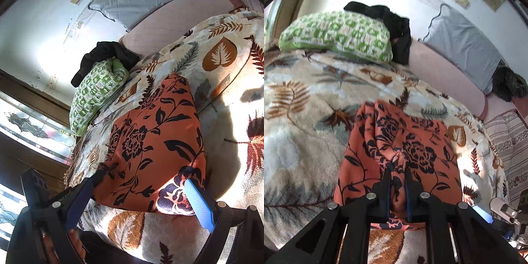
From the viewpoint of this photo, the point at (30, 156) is 32 in away.
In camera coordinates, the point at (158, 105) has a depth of 9 in.
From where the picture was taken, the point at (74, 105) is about 27 in away.
